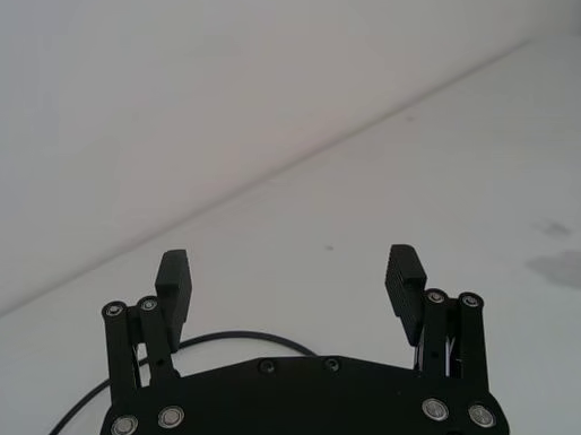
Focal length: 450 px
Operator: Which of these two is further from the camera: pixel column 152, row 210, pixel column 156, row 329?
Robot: pixel column 152, row 210
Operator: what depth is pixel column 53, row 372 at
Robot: 36.0 cm
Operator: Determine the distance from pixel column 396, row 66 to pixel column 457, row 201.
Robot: 28.3 cm
